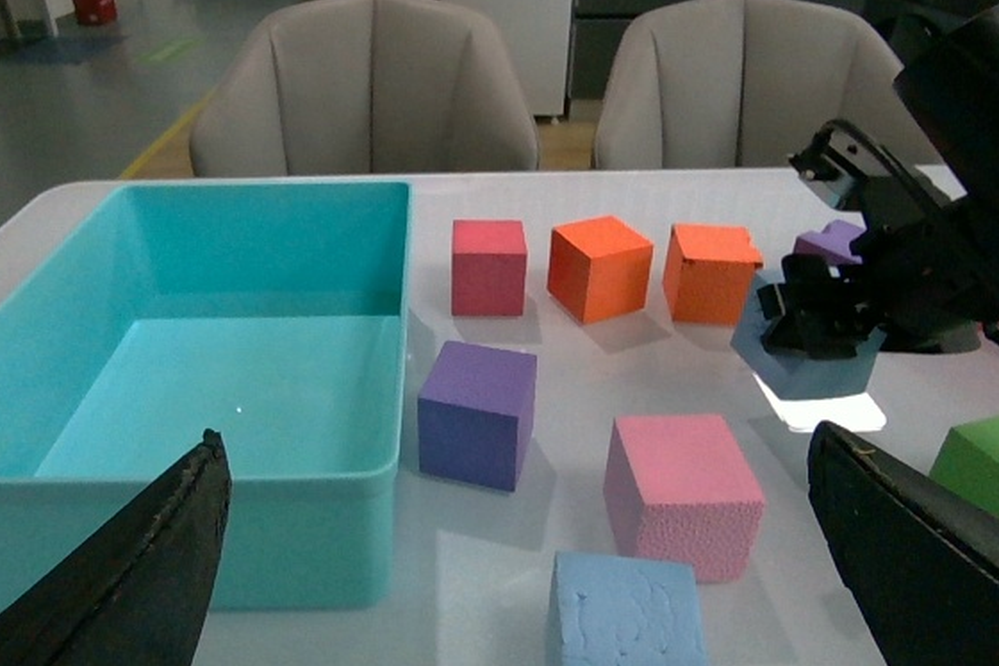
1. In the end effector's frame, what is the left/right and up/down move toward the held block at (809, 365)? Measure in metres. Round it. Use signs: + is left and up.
(-0.20, -0.17)
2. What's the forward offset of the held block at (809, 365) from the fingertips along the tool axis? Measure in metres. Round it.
0.24
